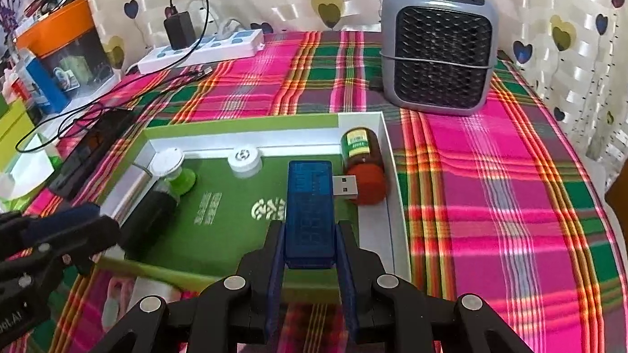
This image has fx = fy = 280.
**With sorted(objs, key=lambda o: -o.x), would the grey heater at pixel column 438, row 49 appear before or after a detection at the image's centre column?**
Before

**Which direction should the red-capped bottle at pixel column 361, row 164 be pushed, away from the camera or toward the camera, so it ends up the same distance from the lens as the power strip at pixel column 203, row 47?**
Away from the camera

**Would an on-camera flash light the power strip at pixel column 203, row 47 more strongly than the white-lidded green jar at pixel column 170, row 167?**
No

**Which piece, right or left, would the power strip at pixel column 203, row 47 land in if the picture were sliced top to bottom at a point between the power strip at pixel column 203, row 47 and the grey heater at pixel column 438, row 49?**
Left

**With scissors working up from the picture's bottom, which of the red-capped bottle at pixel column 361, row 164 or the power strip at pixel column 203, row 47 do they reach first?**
The red-capped bottle

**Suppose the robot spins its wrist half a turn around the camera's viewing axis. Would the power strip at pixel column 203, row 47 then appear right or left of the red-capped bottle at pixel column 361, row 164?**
Right

